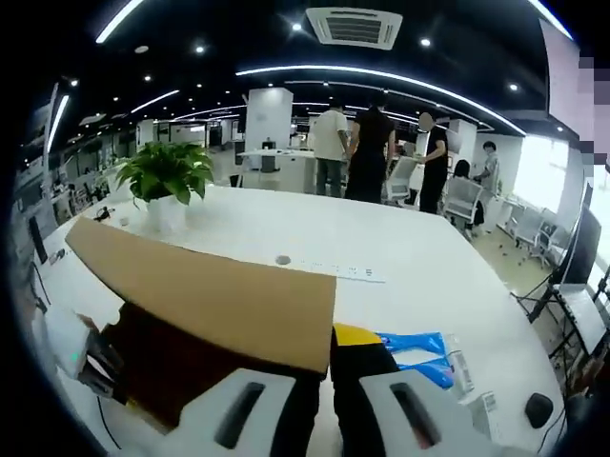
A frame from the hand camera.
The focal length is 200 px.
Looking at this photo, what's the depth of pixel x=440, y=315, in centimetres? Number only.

34.4

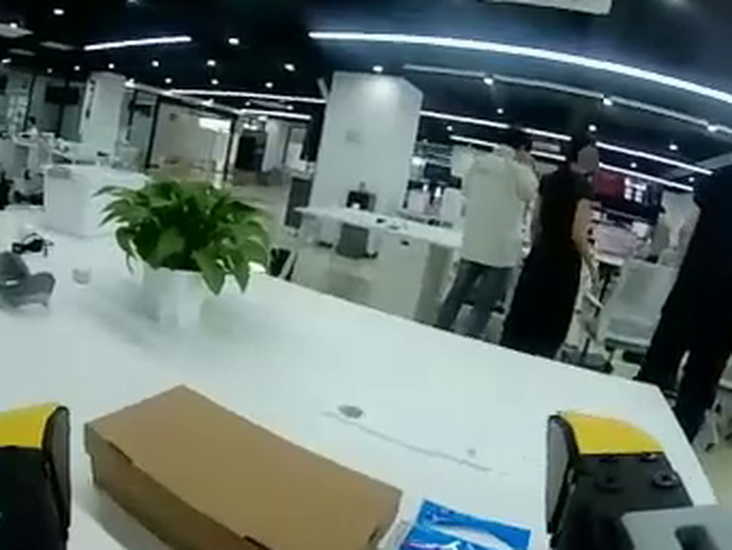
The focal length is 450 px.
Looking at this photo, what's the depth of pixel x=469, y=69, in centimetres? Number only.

505.6

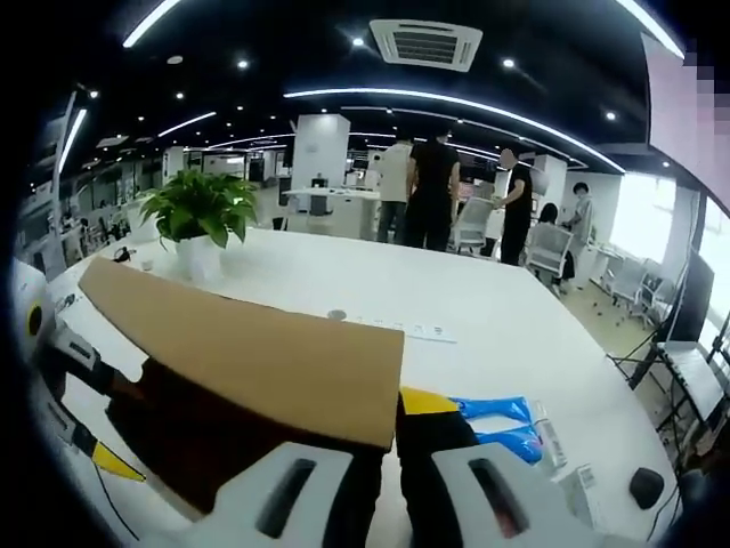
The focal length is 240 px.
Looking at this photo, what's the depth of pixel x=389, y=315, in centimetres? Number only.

51.5

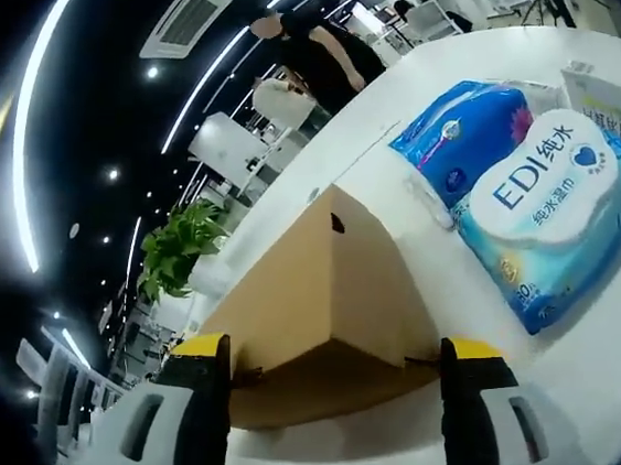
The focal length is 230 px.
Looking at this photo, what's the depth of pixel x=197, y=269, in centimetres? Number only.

65.5

